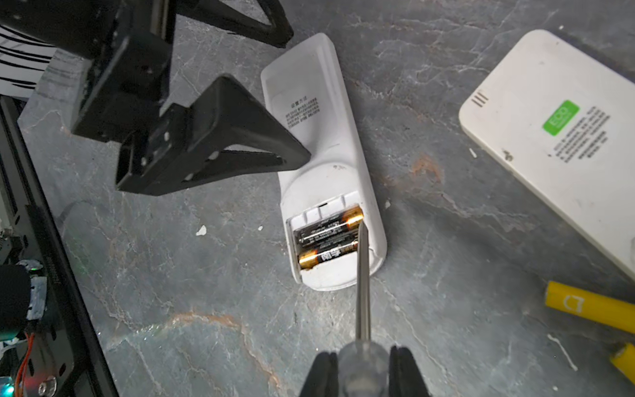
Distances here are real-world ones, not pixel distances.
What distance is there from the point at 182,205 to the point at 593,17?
28.9 centimetres

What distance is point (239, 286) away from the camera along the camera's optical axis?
23.4 cm

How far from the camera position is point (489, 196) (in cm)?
15.4

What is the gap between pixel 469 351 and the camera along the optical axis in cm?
15.1

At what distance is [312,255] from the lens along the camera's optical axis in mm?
187

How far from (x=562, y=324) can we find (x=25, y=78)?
670mm

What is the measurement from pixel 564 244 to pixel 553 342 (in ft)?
0.131

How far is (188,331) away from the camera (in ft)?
0.831

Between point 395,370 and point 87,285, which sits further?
point 87,285

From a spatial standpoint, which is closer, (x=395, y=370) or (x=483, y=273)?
(x=395, y=370)

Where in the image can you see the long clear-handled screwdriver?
(362,288)

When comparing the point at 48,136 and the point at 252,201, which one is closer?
the point at 252,201

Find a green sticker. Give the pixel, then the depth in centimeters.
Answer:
[561,118], 12.6 centimeters

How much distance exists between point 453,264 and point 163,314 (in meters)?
0.219

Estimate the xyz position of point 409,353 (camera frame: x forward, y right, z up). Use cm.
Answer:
(7.6, 2.2, -3.4)

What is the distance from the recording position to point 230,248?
243 mm

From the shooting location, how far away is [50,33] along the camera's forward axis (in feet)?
0.433

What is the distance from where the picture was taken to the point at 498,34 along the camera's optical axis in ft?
0.526

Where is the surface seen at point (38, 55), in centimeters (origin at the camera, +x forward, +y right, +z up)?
(50.1, -38.2, 18.8)
